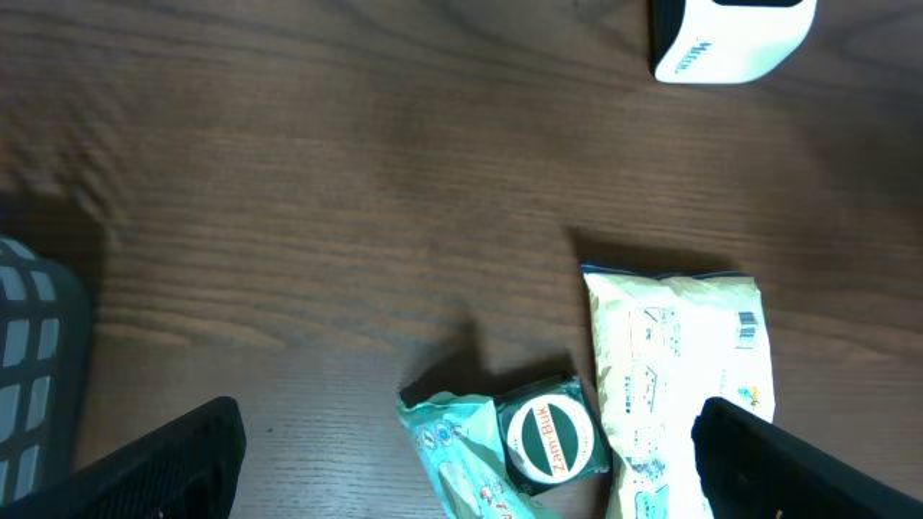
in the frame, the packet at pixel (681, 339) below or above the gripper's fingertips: above
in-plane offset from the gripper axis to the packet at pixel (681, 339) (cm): right: 12.8 and down: 9.1
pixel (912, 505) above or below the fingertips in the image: below
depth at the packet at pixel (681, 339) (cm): 27.5
